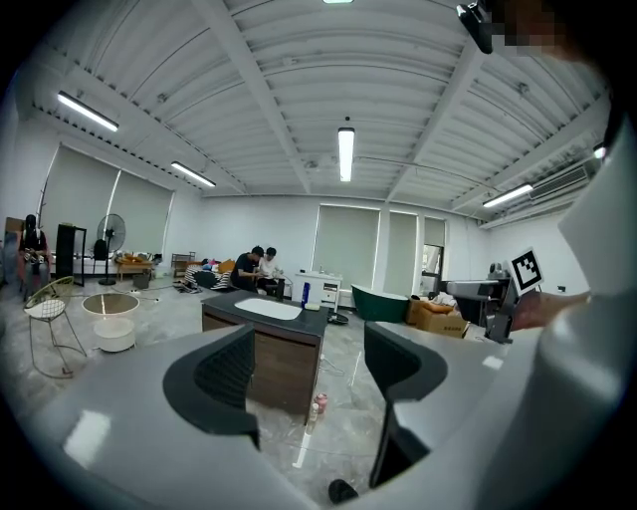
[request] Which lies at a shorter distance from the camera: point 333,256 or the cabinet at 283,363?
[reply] the cabinet at 283,363
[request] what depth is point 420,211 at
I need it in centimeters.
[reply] 355.7 cm
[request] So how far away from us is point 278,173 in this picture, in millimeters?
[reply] 3249 mm
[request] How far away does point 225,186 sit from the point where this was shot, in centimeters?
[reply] 411.7 cm
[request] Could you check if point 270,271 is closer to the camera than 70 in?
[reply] no
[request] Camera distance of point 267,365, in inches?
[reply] 29.6 in
